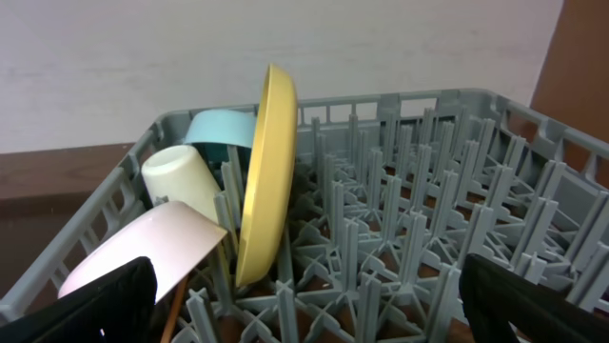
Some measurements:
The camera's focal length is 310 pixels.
If you measured from the camera, how much farther would the point at (150, 34) be than the point at (384, 312)? Answer in a sentence.
Answer:
The front-to-back separation from the point at (384, 312) back to the point at (150, 34) is 0.275 metres.
If you measured from the camera, how much farther would the point at (438, 102) be than the point at (485, 135)? Answer in a sentence.
Answer:
The front-to-back separation from the point at (485, 135) back to the point at (438, 102) is 0.080 metres.
If you measured from the camera, how much farther would the point at (327, 329) be than the point at (103, 298)? Answer in a sentence.
Answer:
The front-to-back separation from the point at (103, 298) back to the point at (327, 329) is 0.172 metres.
